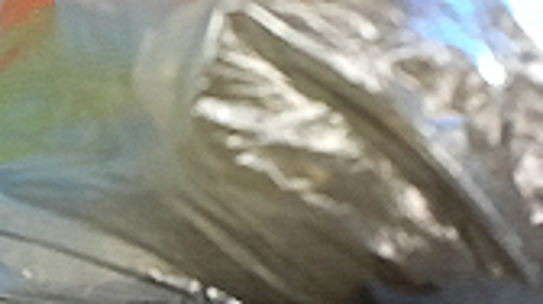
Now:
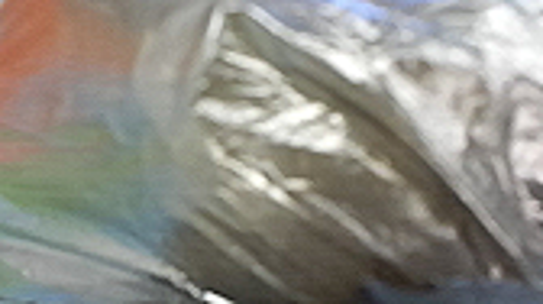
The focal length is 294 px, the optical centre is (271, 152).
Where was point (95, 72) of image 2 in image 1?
out of view
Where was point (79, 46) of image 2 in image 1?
out of view
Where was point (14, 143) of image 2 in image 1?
out of view
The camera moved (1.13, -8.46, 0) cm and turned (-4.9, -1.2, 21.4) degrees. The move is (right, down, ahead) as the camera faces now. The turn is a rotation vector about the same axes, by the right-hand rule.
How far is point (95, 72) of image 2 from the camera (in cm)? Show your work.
Same point in image 1: out of view, so can't triangulate
Estimated depth ≈ 22.4 cm
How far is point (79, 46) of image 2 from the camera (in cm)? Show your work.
Same point in image 1: out of view, so can't triangulate
Estimated depth ≈ 22.7 cm
